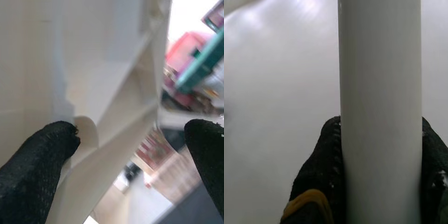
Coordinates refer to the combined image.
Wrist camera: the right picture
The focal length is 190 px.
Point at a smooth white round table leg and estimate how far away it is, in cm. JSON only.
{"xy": [380, 93], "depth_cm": 5.6}
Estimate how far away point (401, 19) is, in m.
0.06
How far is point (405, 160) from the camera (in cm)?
5.9
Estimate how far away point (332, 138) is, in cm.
6.9
